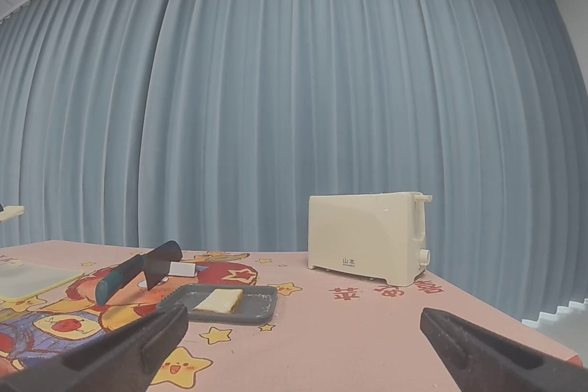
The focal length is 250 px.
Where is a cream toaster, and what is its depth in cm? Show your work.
Location: (371, 235)
Edges: (368, 277), (370, 194)
Span in the image = sqrt((370 - 368)**2 + (277 - 194)**2) = 83 px
Real span ~ 15.0 cm
Distance from the camera = focal length * real span / span in the image = 250 * 15.0 / 83 = 45.2 cm
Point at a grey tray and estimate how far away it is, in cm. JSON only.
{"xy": [260, 299], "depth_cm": 35.4}
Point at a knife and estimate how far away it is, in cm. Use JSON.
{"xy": [154, 263], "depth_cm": 38.8}
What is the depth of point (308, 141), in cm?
121.9
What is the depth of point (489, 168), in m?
1.229
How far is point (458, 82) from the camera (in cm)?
125.1
